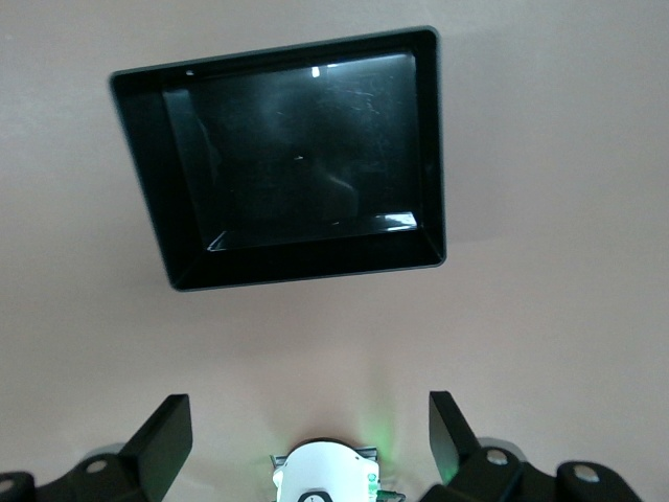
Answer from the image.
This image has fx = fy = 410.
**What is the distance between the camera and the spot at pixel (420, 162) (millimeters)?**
around 507 millimeters

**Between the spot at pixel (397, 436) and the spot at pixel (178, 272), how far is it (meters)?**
around 0.458 meters

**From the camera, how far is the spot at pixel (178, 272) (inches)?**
around 19.2 inches

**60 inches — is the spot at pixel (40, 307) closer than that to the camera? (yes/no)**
yes

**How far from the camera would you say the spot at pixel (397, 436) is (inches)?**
around 27.0 inches

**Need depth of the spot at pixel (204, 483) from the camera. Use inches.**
around 29.5 inches

